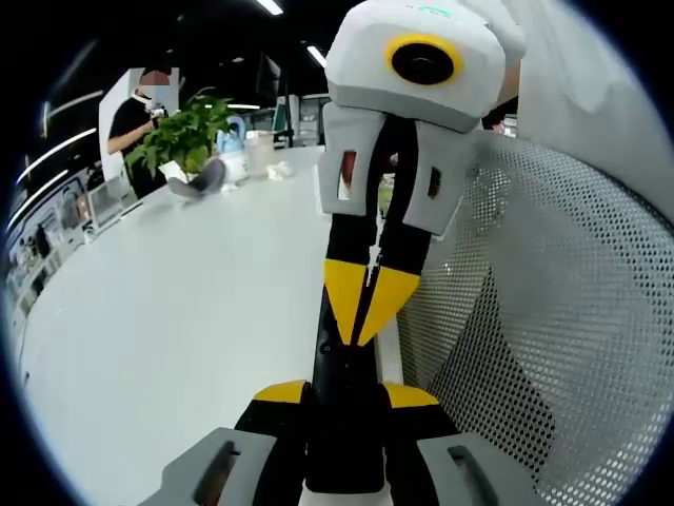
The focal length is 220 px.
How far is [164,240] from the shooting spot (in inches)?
11.59

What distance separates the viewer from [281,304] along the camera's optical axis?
0.614 feet

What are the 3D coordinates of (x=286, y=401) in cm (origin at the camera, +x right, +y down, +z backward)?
(-2.8, 5.7, -8.6)

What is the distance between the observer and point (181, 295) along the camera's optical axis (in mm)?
190

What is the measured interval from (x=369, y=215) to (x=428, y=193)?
3.3cm

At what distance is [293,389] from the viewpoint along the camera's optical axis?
3.75 inches

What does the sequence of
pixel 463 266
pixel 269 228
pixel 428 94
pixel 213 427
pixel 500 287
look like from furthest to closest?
pixel 269 228, pixel 463 266, pixel 500 287, pixel 213 427, pixel 428 94

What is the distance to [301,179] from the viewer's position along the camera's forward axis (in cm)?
52.5

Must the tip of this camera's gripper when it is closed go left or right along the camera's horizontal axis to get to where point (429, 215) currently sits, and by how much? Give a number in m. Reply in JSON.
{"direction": "right", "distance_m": 0.042}

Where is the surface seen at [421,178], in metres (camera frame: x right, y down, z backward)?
(0.036, -0.047, -0.099)

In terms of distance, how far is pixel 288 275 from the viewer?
0.218 meters

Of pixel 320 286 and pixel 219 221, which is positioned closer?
pixel 320 286

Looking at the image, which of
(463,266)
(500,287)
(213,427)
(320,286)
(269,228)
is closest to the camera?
(213,427)

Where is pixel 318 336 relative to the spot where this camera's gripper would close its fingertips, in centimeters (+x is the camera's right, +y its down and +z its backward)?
(-1.7, -0.9, -1.8)

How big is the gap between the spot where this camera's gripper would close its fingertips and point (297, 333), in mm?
54

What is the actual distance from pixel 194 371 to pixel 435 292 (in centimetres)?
21.3

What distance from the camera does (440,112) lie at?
7.8 centimetres

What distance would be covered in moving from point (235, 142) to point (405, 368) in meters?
0.663

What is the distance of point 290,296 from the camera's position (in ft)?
0.637

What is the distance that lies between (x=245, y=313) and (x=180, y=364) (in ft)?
0.246

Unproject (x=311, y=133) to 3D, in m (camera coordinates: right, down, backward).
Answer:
(-1.008, -3.732, -5.033)

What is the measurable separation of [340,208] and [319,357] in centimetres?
8.7

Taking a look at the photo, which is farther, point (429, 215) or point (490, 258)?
point (490, 258)

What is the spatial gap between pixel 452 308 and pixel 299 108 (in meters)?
6.398

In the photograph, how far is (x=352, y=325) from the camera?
11.8cm

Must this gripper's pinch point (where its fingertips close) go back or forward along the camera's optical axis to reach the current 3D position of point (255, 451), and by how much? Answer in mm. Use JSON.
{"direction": "back", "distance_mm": 75}

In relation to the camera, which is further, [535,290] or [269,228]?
[269,228]
